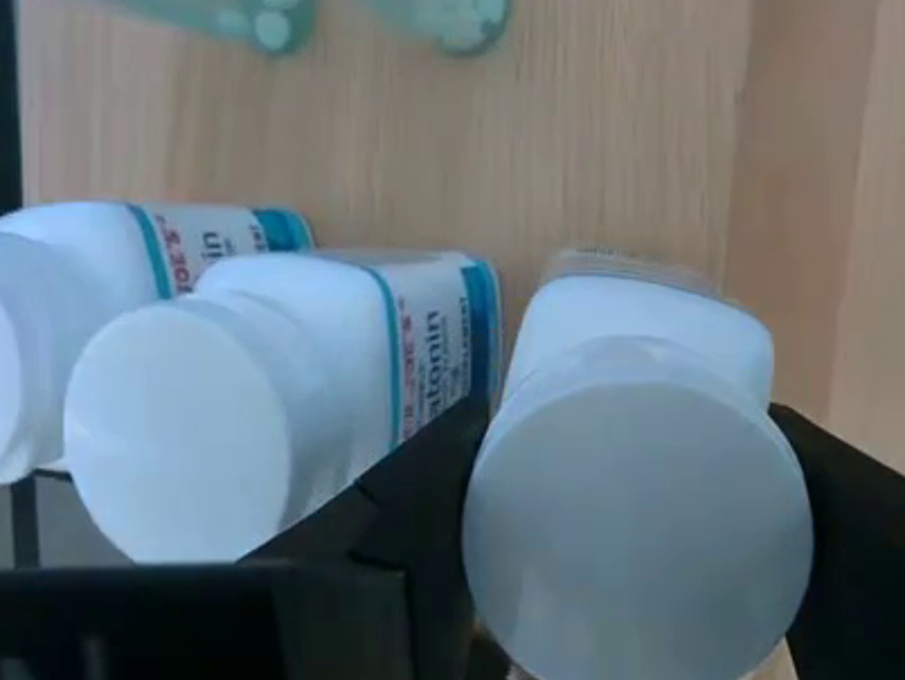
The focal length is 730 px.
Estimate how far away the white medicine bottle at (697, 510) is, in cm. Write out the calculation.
True size ≈ 3.7 cm
Edge pixels: (485, 440), (814, 549)
Size in the image = √((814 - 485)² + (549 - 440)²) = 347 px
Depth = focal length × true size / size in the image = 730 × 3.7 / 347 = 7.8 cm
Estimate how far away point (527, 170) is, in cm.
16.6
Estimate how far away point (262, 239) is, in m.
0.16
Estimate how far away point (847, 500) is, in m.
0.07
